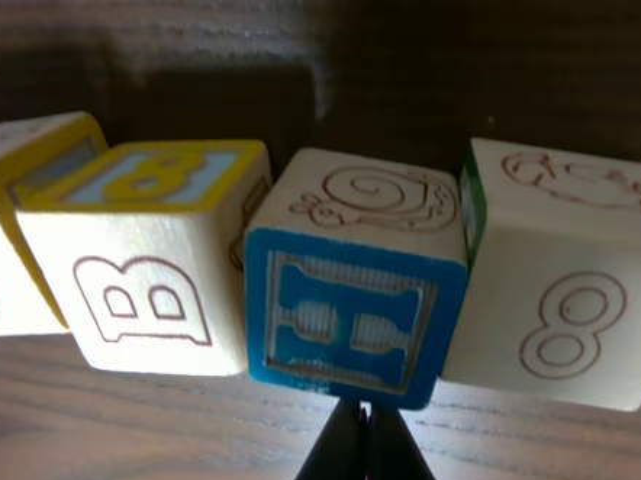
Query: With the gripper opened to 7 cm, will the blue block near (353, 305) fit between the fingers?
Result: yes
Query: What is the depth value of the blue block near (353, 305) (cm)? Reply in plain English.
Result: From the viewpoint of this photo, the blue block near (353, 305) is 6.4 cm away.
